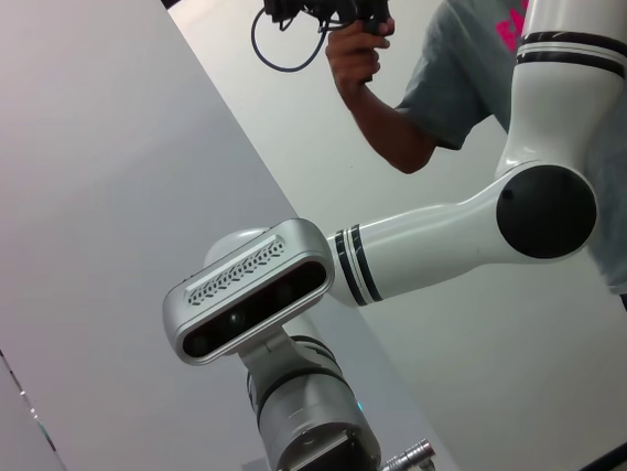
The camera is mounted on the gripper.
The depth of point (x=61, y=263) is 87.4 cm.
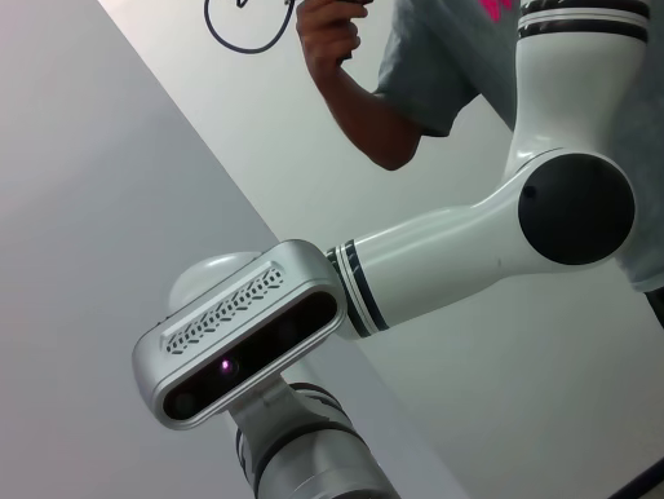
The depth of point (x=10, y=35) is 86.9 cm.
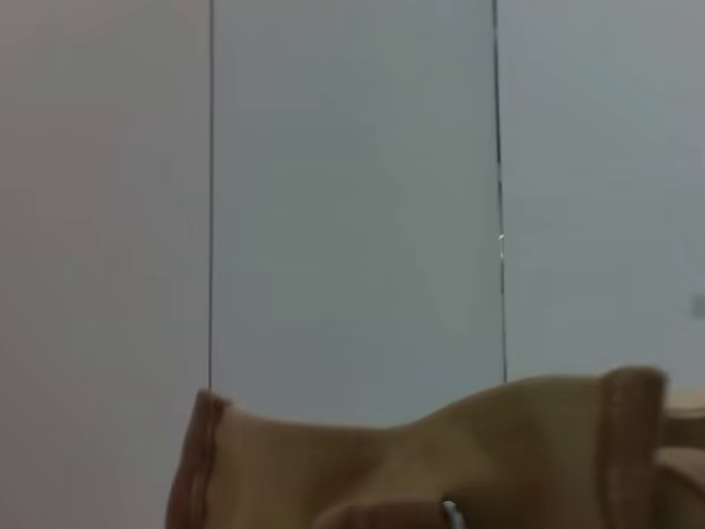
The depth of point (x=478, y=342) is 96.9 cm.
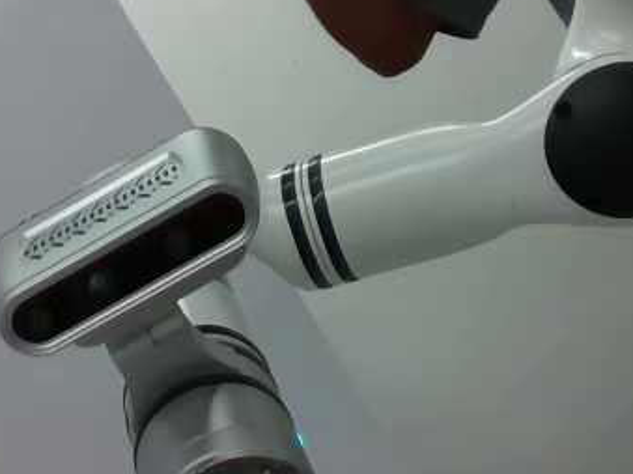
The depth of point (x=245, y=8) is 236.5 cm.
